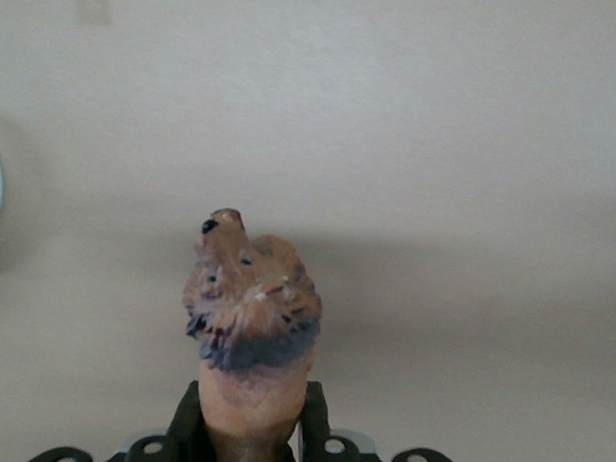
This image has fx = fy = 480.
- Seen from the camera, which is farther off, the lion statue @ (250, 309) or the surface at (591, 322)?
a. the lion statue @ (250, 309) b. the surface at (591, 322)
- b.
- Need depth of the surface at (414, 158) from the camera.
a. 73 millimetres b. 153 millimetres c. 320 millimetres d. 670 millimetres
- c.
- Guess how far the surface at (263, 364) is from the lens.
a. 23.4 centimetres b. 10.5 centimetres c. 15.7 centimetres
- b.
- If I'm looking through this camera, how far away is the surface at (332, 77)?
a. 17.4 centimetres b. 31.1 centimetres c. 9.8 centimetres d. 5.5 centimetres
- b.
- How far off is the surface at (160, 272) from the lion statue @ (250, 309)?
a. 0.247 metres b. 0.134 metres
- a.
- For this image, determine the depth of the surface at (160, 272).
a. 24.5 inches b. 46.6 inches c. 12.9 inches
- c.
